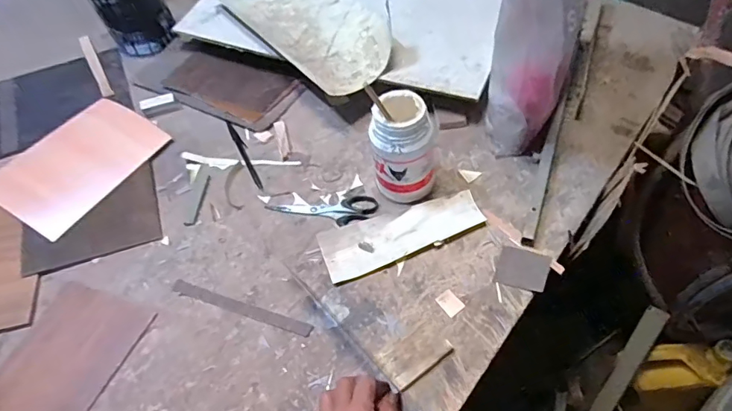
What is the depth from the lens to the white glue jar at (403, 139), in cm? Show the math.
Opposite edges: (403, 89), (402, 203)
Real size across the line of sight ≈ 14.7 cm
Apparent size = √((403 − 402)² + (203 − 89)²) = 114 px
Focal length ≈ 470 px
Distance from the camera = focal length × real size ÷ apparent size = 470 × 14.7 ÷ 114 = 60.6 cm
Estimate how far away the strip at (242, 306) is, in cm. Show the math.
Opposite edges: (173, 285), (311, 332)
Real size across the line of sight ≈ 17.9 cm
Apparent size = √((311 − 173)² + (332 − 285)²) = 146 px
Distance from the camera = focal length × real size ÷ apparent size = 470 × 17.9 ÷ 146 = 57.6 cm
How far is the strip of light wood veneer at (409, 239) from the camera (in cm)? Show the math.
Opposite edges: (323, 260), (480, 209)
Real size across the line of sight ≈ 21.7 cm
Apparent size = √((480 − 323)² + (260 − 209)²) = 165 px
Distance from the camera = focal length × real size ÷ apparent size = 470 × 21.7 ÷ 165 = 61.8 cm
